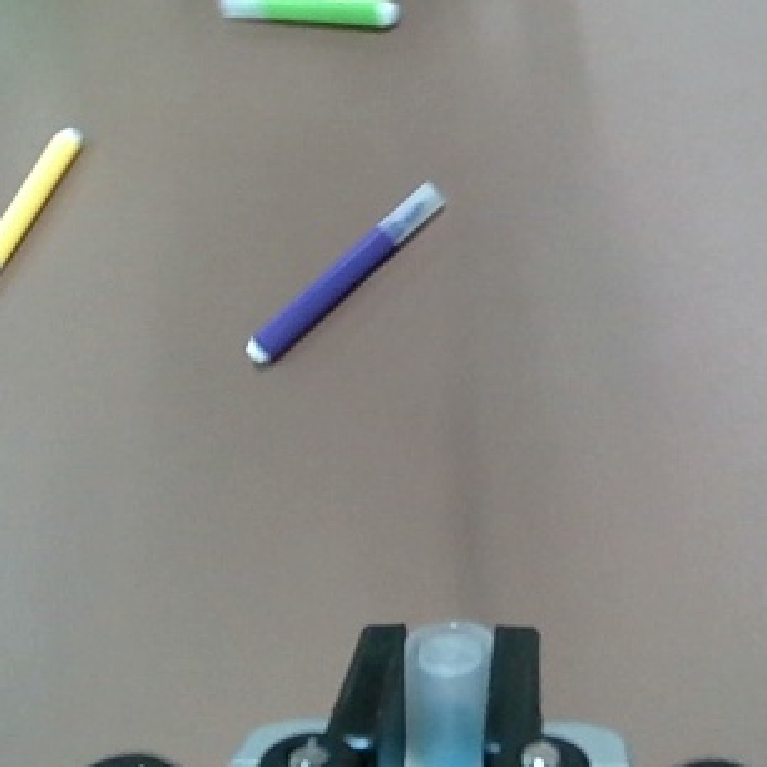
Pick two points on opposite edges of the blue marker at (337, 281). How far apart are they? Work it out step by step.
True size ≈ 13.4 cm
Edges: (252, 360), (437, 191)
Size in the image = √((437 - 252)² + (360 - 191)²) = 251 px
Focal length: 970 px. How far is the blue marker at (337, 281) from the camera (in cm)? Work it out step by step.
Distance from the camera = focal length × true size / size in the image = 970 × 13.4 / 251 = 51.8 cm
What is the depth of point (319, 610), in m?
0.46
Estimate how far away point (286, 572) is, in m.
0.47
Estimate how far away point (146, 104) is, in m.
0.64
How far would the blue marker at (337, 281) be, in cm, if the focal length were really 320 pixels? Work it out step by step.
Distance from the camera = focal length × true size / size in the image = 320 × 13.4 / 251 = 17.1 cm
